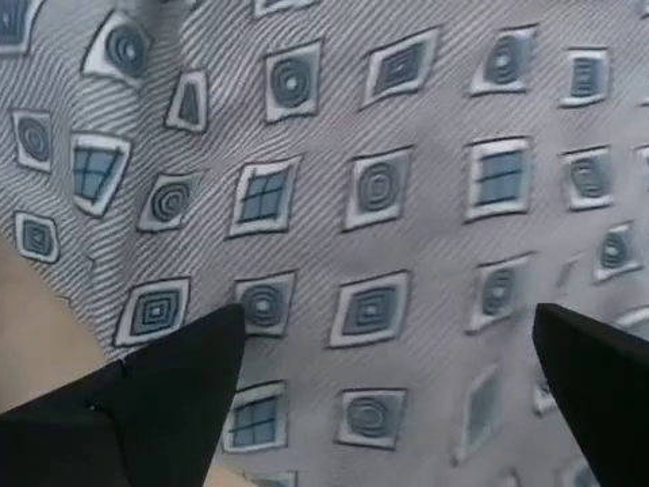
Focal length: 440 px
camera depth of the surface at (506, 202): 11.5 centimetres
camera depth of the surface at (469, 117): 11.0 centimetres
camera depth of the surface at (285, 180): 10.4 centimetres
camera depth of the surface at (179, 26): 9.7 centimetres
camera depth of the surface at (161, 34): 9.7 centimetres
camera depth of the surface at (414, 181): 10.9 centimetres
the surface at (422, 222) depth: 11.1 centimetres
